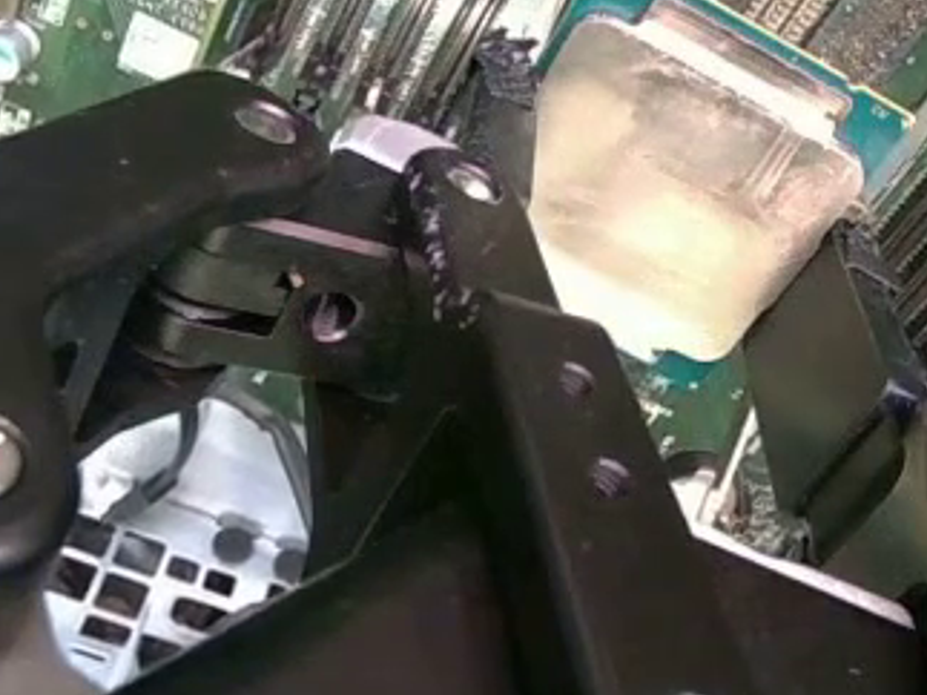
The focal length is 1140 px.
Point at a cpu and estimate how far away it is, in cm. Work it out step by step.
Position in the image: (695, 142)
Edge pixels: (537, 98), (808, 254)
Size in the image = sqrt((808 - 537)**2 + (254 - 98)**2) = 313 px
Actual size ~ 4.1 cm
Distance from the camera = focal length * actual size / size in the image = 1140 * 4.1 / 313 = 14.9 cm
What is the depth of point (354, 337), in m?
0.107
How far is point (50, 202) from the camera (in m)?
0.081
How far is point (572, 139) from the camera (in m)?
0.141
